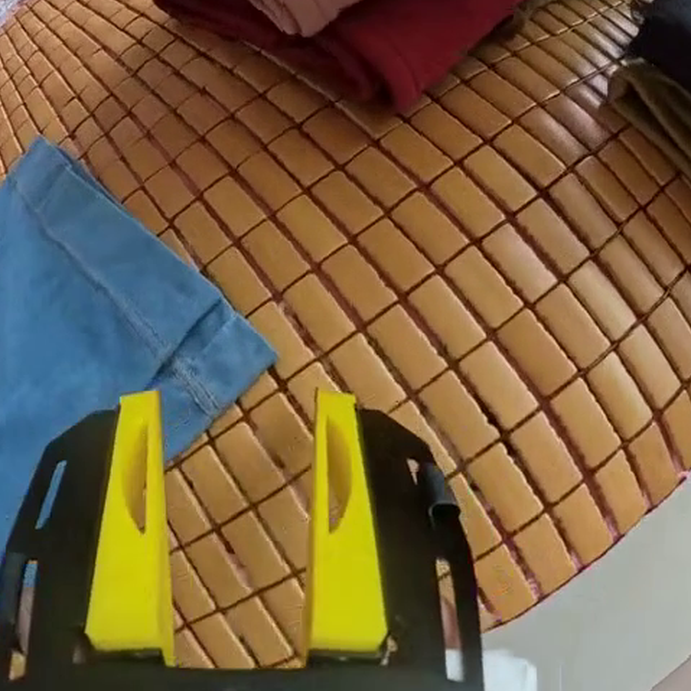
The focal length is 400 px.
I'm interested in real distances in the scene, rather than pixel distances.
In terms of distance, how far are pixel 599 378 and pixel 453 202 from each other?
0.366 feet

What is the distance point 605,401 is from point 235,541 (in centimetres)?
19.7

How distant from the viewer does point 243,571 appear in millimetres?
181

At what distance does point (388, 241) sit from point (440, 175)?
4.9 centimetres

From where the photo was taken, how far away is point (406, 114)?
0.22 m

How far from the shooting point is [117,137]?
0.24 meters

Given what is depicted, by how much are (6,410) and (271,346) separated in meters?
0.20

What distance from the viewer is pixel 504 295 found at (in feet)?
0.64

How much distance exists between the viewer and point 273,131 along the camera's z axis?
226 millimetres

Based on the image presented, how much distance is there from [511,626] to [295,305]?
0.644 feet

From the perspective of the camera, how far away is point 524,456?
0.18 metres

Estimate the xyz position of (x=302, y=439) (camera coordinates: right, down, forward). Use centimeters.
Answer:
(-2.0, 4.5, 19.2)

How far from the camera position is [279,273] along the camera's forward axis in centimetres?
20.9

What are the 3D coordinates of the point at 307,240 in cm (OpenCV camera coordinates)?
(-1.8, -5.6, 21.1)

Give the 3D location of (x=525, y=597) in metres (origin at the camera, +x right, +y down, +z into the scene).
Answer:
(0.095, 0.116, 0.167)

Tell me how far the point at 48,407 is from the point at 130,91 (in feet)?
0.82

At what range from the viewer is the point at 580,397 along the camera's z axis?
0.594 feet

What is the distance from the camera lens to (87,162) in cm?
24.6
